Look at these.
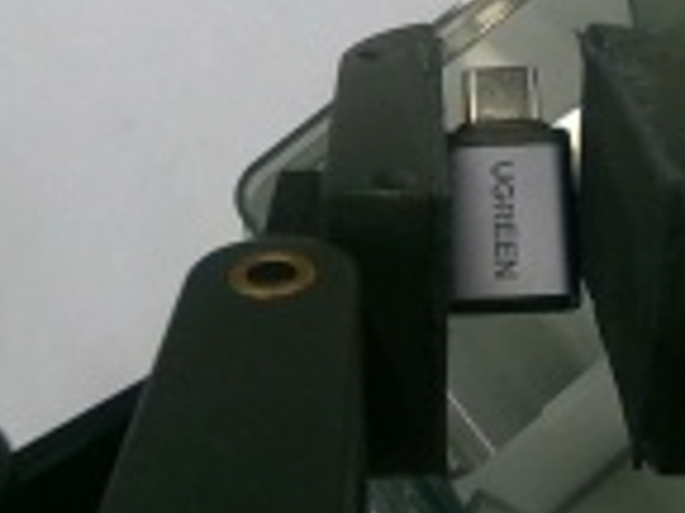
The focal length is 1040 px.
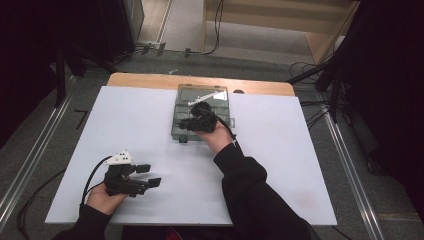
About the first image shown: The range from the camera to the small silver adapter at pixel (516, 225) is 9 centimetres.
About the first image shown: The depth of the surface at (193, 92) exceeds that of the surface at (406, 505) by 8 centimetres.
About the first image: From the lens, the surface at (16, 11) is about 22 centimetres away.
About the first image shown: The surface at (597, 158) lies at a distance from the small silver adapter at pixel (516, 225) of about 1 centimetre.
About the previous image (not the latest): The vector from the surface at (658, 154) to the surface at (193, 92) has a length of 13 centimetres.
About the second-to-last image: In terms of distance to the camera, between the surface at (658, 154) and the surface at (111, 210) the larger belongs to the surface at (111, 210).
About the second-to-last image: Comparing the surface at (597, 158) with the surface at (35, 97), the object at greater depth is the surface at (35, 97).
